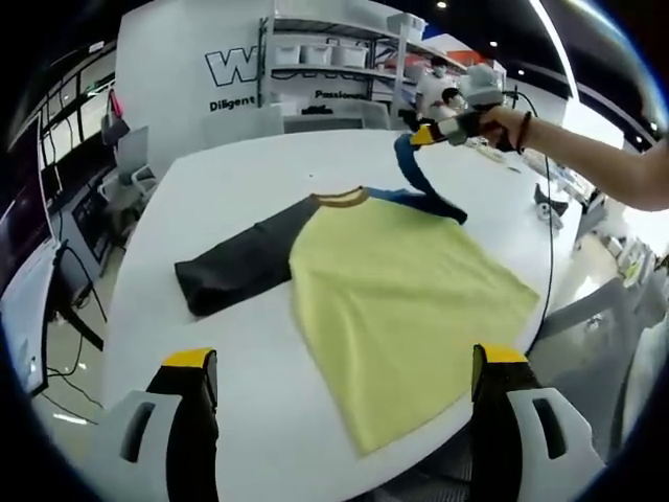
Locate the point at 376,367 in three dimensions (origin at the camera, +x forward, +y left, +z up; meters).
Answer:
(0.206, -0.038, -0.121)

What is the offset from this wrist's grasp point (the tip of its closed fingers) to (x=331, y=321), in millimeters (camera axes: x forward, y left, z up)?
(123, 7, -31)

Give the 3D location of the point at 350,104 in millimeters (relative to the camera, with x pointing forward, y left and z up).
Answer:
(2544, -146, 1995)

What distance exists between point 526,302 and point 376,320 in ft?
0.889

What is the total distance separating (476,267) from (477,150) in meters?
1.321

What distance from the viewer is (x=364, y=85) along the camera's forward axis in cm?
244.4

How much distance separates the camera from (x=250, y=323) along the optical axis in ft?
0.775

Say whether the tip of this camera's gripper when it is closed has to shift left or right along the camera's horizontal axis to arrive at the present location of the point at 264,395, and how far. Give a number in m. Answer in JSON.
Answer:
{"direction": "left", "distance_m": 0.071}

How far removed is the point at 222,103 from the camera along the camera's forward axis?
1.801 m

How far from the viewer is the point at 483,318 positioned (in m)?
0.251

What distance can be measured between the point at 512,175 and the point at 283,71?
2.538 metres

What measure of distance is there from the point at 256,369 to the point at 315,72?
299.1 centimetres

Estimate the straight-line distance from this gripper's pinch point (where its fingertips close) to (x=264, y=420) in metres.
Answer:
0.133

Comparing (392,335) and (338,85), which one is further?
(338,85)

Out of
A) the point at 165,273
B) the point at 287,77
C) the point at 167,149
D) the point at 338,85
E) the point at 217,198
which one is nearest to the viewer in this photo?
the point at 165,273

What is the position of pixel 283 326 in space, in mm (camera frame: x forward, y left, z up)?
(238, 64, -87)

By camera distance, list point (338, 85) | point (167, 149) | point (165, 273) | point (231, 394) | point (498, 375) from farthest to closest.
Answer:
1. point (338, 85)
2. point (167, 149)
3. point (165, 273)
4. point (231, 394)
5. point (498, 375)

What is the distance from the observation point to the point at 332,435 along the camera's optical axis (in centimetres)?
15.0

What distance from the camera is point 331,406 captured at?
174 mm

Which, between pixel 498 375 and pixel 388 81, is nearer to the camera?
pixel 498 375

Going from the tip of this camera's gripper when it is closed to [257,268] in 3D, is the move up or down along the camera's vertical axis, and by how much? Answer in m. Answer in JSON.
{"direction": "up", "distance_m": 0.026}

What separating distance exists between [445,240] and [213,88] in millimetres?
2670

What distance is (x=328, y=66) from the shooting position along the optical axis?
1.588 meters

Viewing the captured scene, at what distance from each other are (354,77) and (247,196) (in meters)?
2.912

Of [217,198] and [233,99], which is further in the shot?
[233,99]

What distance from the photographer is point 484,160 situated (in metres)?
0.985

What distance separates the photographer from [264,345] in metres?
0.217
